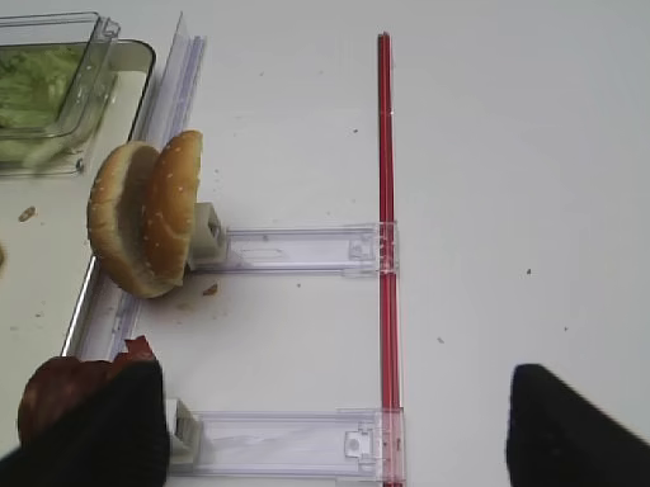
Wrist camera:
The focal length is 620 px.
Of the pair the point at (644, 52) and the point at (625, 450), the one farther out is the point at (644, 52).
From the viewpoint of this photo, the point at (351, 222) is 42 centimetres away.
The z-distance from the camera to the point at (503, 20) is 53 centimetres.
